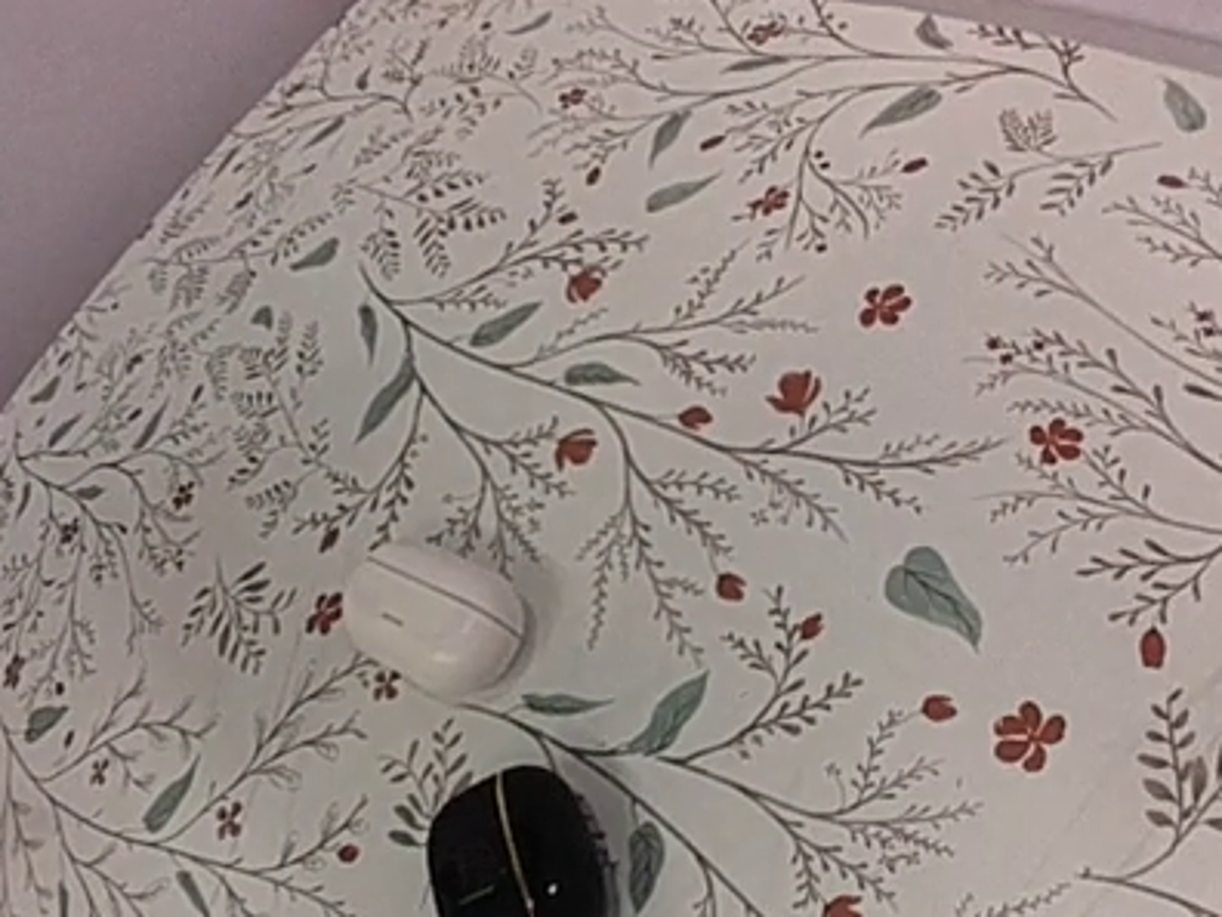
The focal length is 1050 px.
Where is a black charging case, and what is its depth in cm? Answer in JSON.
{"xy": [513, 844], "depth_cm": 25.4}
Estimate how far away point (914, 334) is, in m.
0.291
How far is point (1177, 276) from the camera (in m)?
0.254
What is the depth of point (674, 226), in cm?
36.2
